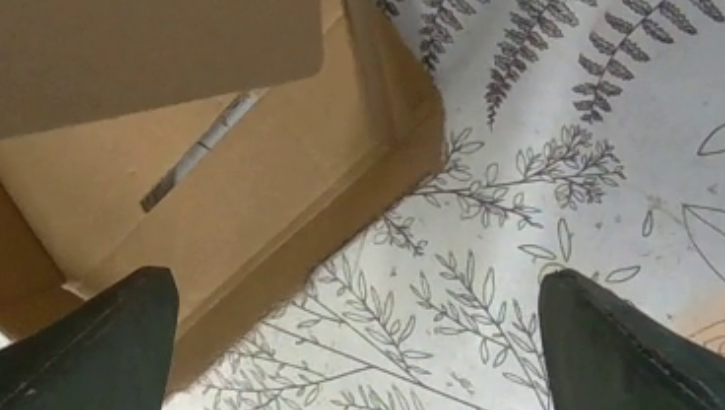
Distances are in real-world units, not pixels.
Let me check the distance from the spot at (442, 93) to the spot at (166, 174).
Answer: 9.2 cm.
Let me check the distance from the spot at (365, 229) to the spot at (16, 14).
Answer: 12.6 cm.
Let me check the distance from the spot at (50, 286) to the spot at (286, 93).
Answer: 11.2 cm.
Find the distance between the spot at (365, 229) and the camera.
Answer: 22.0 cm.
